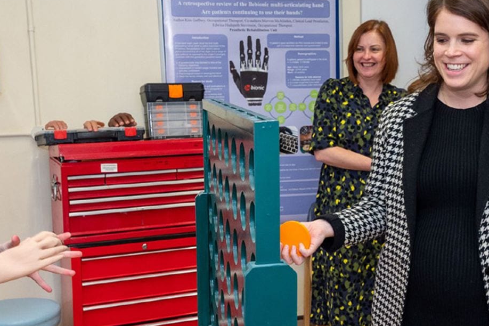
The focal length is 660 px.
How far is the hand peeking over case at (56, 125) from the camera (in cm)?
330.5
